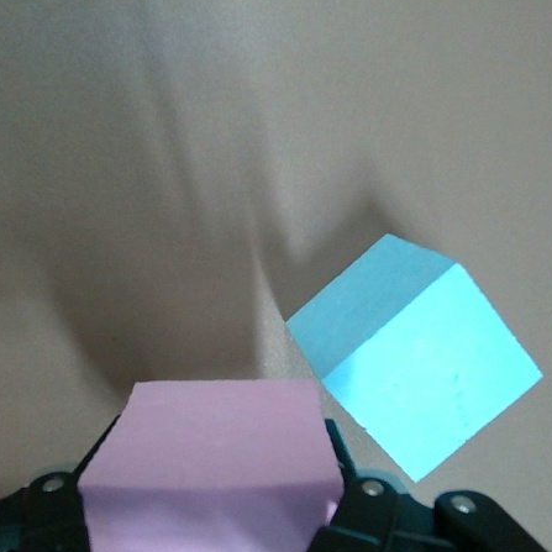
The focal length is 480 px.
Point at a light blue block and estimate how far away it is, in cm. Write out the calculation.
Pixel: (442, 367)
Edge pixels: (345, 407), (482, 292)
Apparent span = √((482 − 345)² + (407 − 292)²) = 179 px
Physical span ≈ 6.0 cm
Distance from the camera = focal length × physical span / apparent span = 480 × 6.0 / 179 = 16.1 cm
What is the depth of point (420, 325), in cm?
15.9
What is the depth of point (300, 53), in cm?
18.9
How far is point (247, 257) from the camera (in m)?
0.206
